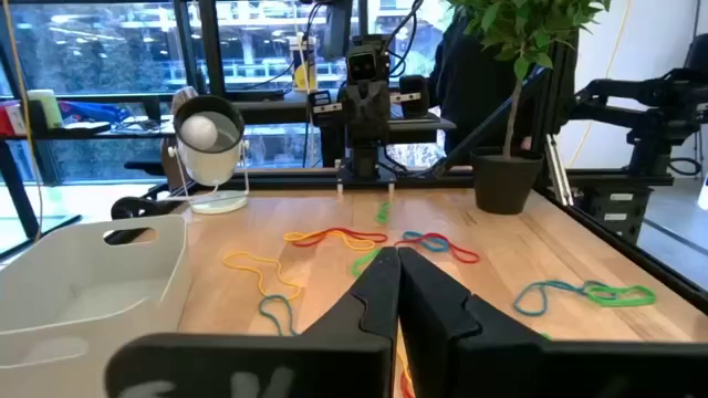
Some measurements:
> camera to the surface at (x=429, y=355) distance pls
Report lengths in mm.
75 mm
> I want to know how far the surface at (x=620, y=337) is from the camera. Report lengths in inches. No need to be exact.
13 in
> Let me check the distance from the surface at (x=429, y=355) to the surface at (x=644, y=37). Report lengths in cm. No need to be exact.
337 cm
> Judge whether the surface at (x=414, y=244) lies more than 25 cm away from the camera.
yes
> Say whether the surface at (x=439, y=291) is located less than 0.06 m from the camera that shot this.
no
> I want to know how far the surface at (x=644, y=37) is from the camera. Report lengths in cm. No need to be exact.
249 cm
